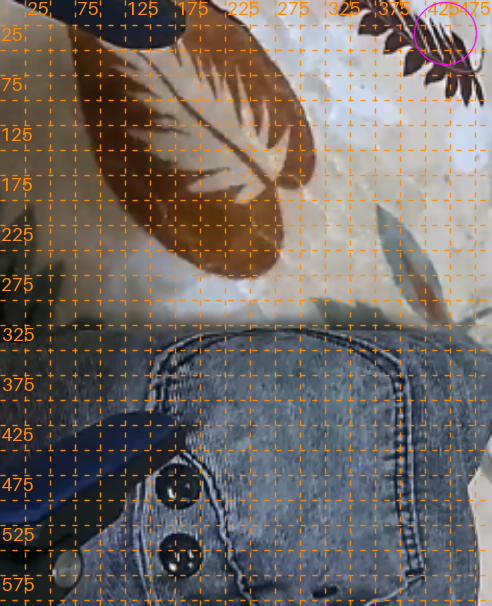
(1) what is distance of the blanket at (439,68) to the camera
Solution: roughly 32.6 centimeters
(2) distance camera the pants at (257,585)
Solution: roughly 16.8 centimeters
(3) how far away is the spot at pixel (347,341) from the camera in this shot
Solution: roughly 21.3 centimeters
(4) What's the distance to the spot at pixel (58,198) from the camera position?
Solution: roughly 19.5 centimeters
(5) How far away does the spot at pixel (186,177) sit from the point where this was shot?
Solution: roughly 22.4 centimeters
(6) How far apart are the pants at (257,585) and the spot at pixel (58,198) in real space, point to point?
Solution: roughly 15.4 centimeters
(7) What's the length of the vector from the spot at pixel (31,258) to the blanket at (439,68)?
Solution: roughly 28.5 centimeters
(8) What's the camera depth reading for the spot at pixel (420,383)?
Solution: roughly 21.6 centimeters
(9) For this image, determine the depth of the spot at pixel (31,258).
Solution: roughly 18.9 centimeters
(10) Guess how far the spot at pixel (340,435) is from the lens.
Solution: roughly 19.7 centimeters
